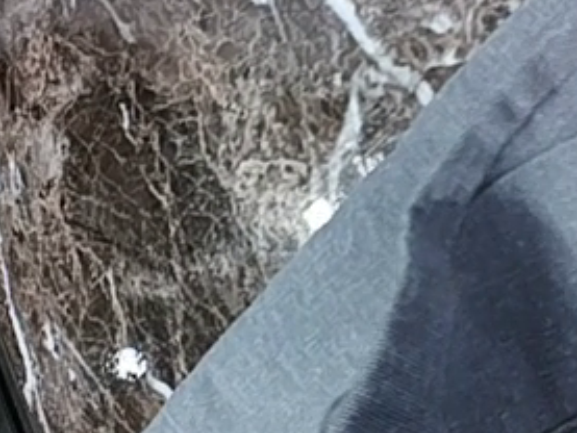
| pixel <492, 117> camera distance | 5.0 in |
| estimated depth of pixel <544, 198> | 4.7 in |
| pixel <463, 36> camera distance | 5.5 in |
